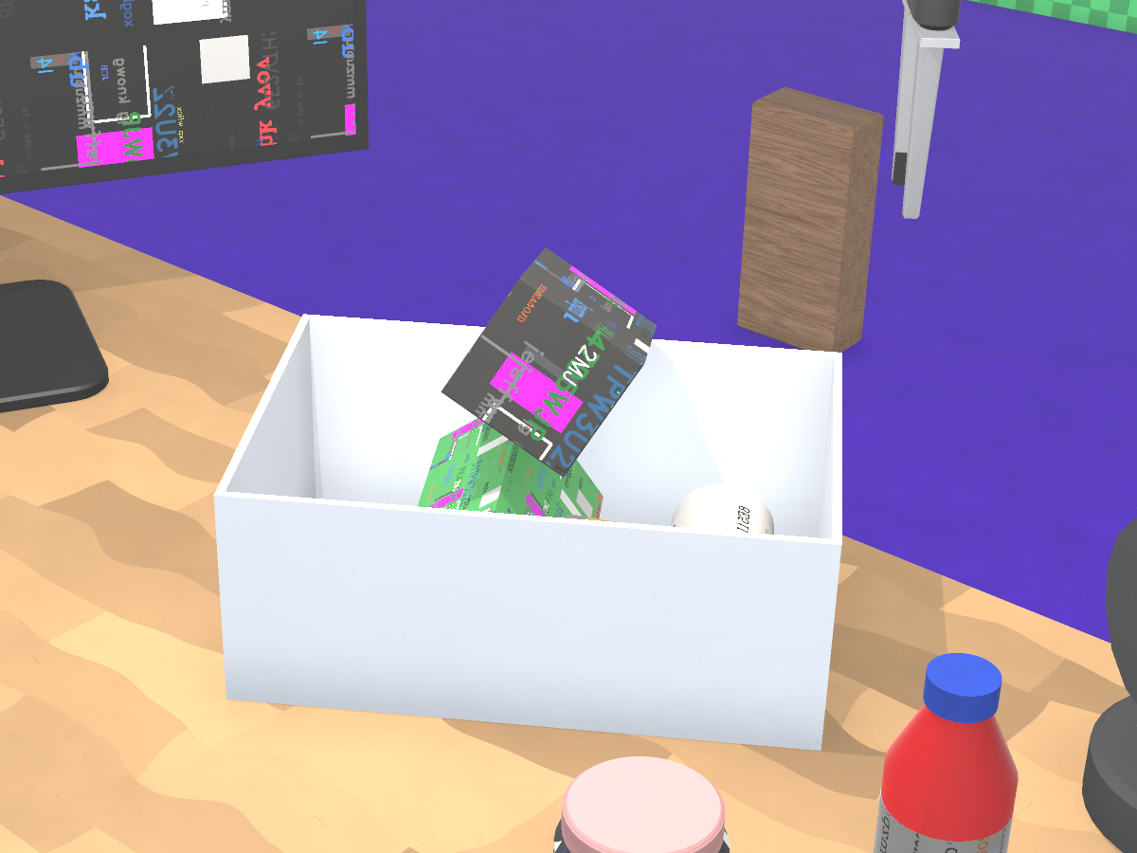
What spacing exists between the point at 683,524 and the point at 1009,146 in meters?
2.86

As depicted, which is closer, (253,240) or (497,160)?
(253,240)

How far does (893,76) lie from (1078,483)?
1535 millimetres

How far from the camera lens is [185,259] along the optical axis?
11.100 feet

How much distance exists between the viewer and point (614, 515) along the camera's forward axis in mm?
1260

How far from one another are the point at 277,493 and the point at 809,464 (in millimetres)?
298

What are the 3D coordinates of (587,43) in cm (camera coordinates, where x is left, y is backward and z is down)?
(-3.8, -431.2, -75.5)

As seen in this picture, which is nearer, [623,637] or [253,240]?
[623,637]

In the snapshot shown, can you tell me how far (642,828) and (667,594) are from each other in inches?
7.53

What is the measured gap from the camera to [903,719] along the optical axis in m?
1.11

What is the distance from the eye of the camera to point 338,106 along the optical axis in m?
1.44

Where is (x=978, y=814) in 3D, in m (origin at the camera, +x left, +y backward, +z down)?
(-0.164, -0.876, 0.155)

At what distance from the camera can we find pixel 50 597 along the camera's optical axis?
46.65 inches

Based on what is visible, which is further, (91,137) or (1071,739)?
(91,137)

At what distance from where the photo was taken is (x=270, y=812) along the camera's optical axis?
103.1 centimetres

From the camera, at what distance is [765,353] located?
120.0cm

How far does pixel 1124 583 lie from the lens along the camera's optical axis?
3.297ft
